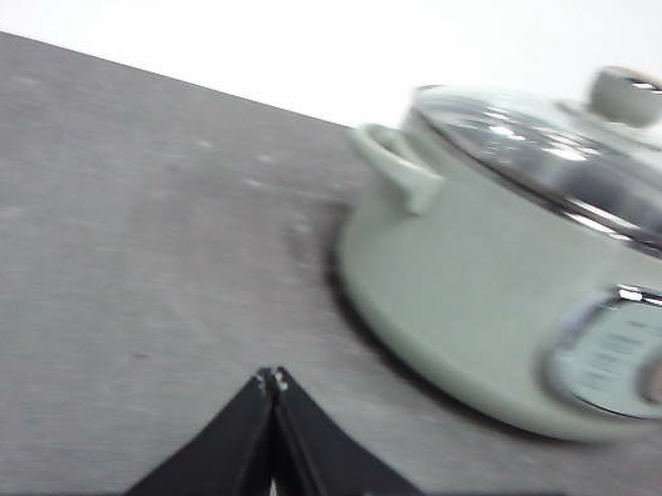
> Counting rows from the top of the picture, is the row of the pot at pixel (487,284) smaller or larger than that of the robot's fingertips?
smaller
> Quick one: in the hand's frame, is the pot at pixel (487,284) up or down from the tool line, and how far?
40 mm down
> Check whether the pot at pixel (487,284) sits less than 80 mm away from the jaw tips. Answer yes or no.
no
